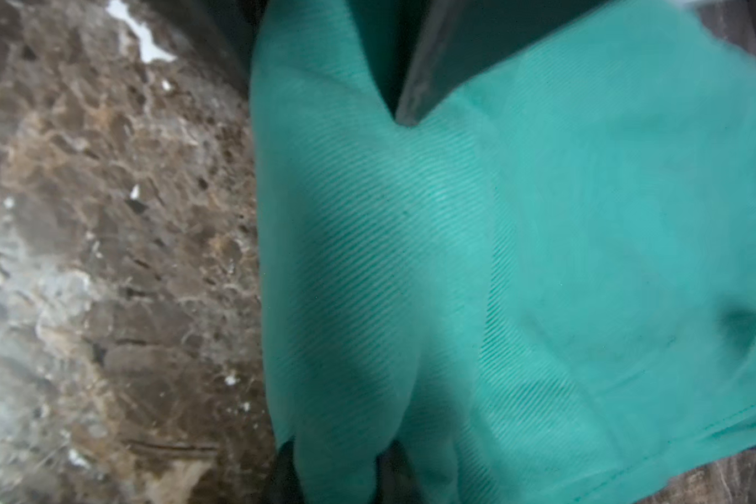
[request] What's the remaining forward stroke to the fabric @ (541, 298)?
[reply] 55 mm ahead.
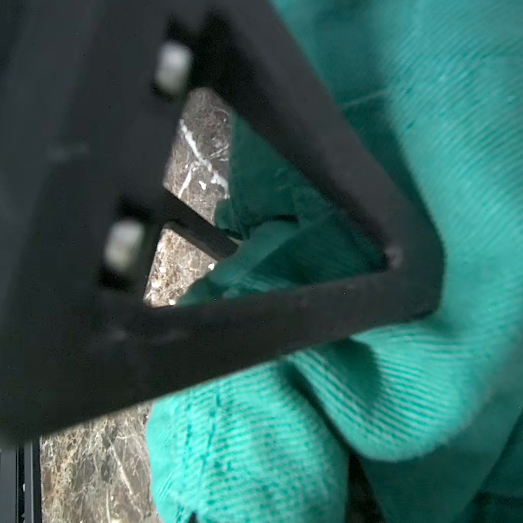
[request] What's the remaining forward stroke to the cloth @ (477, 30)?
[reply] 20 mm ahead.
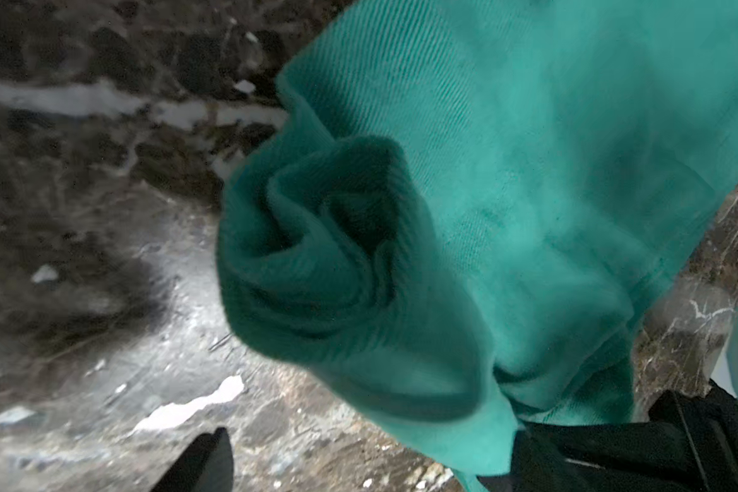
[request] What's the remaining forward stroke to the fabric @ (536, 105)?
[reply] 87 mm ahead.
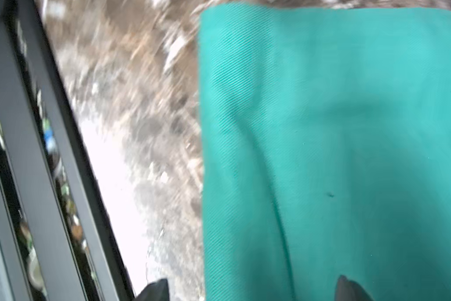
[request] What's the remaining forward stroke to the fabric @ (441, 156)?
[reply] 110 mm ahead.
